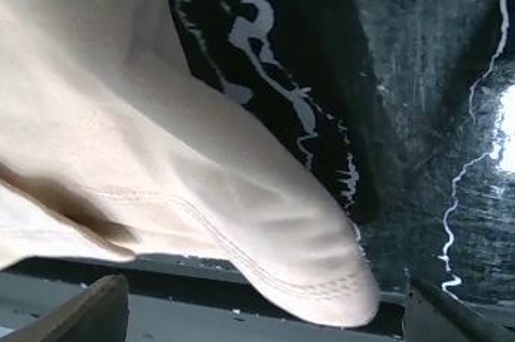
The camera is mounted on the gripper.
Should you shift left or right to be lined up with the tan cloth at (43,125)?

left

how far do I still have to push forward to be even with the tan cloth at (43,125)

3.4cm

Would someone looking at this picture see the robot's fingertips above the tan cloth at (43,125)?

no

